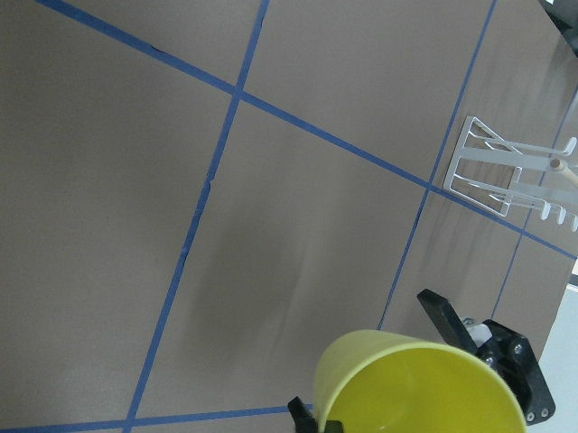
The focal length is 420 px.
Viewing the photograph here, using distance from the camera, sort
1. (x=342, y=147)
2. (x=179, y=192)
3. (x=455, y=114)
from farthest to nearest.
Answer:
(x=455, y=114) > (x=342, y=147) > (x=179, y=192)

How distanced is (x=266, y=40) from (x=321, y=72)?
0.09 m

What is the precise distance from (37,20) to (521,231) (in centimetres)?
98.2

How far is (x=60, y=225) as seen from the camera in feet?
1.28

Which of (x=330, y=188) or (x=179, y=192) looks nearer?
(x=179, y=192)

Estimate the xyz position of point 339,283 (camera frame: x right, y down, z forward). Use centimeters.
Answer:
(7.5, 9.8, 63.6)

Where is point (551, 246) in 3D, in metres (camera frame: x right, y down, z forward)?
(0.677, 0.072, 1.083)

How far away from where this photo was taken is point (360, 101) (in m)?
0.57

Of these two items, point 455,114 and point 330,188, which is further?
point 455,114

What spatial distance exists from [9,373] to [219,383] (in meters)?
0.24

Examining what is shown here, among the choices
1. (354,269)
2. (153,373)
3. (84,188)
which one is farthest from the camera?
(354,269)

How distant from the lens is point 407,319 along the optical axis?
76.9cm

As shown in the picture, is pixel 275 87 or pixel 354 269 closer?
pixel 275 87

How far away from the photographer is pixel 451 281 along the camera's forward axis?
0.83 metres

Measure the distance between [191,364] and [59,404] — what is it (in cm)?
14.4

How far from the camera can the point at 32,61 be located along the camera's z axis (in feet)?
1.14

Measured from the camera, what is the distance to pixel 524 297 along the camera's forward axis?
1052mm

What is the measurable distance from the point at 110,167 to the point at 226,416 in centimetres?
36.3

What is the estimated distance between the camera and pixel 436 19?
62.5 centimetres

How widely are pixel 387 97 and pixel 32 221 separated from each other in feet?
1.54

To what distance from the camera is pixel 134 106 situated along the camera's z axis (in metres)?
0.41

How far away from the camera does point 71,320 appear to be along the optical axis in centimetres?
41.7

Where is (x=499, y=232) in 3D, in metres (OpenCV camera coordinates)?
(0.450, 0.029, 0.899)
